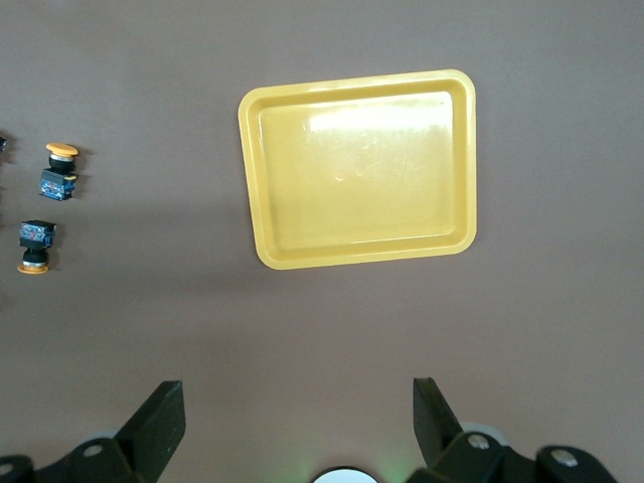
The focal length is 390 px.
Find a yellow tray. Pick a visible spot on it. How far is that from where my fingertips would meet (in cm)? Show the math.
Where the fingertips would meet: at (298, 384), depth ≈ 16.4 cm
Yellow tray: at (360, 165), depth ≈ 58.7 cm
Forward = object depth - fingertip depth = 58.7 - 16.4 = 42.3 cm
Right of the fingertips ≈ 6.6 cm
Down from the fingertips ≈ -17.7 cm
Total distance = √(forward² + right² + down²) = √(42.3² + 6.6² + (-17.7)²) = 46.3 cm
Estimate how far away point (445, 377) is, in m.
0.662
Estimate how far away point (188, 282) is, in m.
0.628
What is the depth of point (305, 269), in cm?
62.1
